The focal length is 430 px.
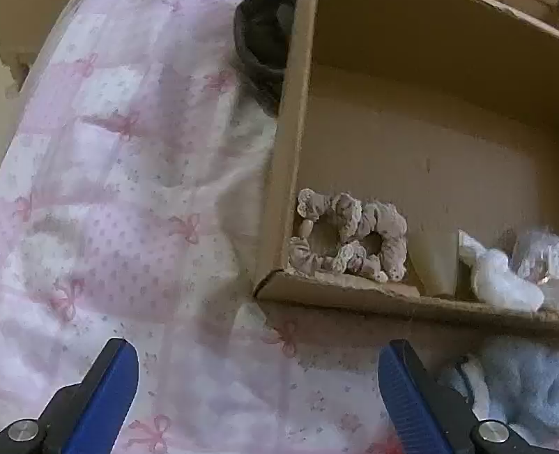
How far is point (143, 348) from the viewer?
21.6 cm

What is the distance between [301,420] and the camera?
21.3 cm

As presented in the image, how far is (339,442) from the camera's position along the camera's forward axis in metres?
0.210

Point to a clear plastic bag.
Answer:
(556, 259)

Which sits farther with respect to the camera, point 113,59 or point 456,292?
point 113,59

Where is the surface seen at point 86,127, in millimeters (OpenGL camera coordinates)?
(-136, 70, -276)

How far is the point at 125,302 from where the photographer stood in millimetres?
224

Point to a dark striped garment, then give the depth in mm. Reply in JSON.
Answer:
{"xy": [263, 35], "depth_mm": 313}

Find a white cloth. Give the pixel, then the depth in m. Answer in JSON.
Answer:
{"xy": [497, 280], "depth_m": 0.248}

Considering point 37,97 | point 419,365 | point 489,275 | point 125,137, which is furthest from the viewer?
point 37,97

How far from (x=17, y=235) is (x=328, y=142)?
225 mm

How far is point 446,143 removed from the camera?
12.04 inches

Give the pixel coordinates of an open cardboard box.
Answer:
[284, 147]

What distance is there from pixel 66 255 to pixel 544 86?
14.07 inches

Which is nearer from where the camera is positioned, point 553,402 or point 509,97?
point 553,402

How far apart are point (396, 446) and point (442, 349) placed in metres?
0.066

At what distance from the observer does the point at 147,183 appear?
0.896 ft

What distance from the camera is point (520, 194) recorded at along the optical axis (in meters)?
0.305

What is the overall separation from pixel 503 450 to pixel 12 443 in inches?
3.77

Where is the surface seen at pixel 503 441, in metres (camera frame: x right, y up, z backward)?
(0.046, -0.043, -0.070)

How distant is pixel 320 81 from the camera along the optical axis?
303 mm
